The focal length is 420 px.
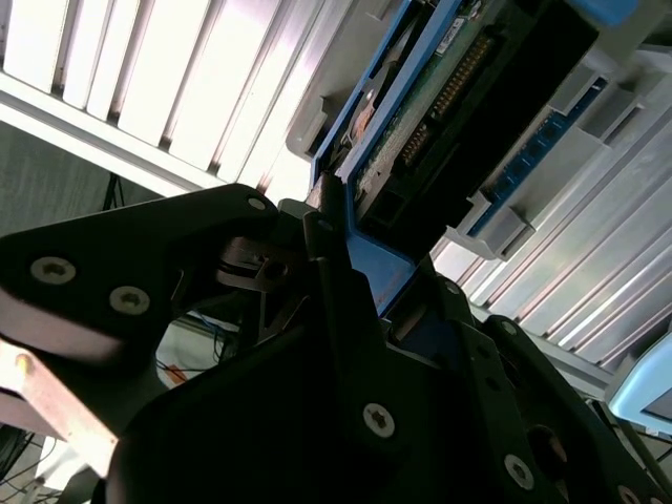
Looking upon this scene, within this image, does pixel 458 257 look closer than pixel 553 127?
No

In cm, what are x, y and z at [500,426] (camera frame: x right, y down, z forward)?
(3.0, 3.2, 7.4)

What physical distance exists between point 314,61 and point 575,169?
0.21m

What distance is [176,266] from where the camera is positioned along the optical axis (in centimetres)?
8.9

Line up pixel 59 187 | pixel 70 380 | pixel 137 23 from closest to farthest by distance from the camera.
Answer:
pixel 70 380 → pixel 137 23 → pixel 59 187

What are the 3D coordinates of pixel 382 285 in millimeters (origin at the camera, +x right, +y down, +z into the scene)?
(15, 11, 133)

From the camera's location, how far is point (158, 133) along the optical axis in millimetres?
311

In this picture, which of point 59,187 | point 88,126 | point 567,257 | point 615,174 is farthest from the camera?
point 59,187

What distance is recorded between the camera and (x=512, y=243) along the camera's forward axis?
1.076 ft

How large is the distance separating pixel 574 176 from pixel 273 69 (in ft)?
0.81

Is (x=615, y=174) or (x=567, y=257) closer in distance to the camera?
(x=615, y=174)

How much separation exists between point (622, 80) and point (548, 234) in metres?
0.13

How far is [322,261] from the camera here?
96 millimetres

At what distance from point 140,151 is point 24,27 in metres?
0.10

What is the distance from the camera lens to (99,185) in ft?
4.01

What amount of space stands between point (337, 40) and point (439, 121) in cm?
19.8

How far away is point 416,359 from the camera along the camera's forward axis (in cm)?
8.8

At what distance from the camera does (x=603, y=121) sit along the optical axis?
0.29m

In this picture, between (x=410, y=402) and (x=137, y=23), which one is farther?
(x=137, y=23)

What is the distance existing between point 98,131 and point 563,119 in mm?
335

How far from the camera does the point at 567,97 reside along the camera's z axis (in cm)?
27.5

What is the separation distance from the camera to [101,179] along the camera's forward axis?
3.974ft

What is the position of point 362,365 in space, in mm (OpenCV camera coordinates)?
(5, 21, 74)
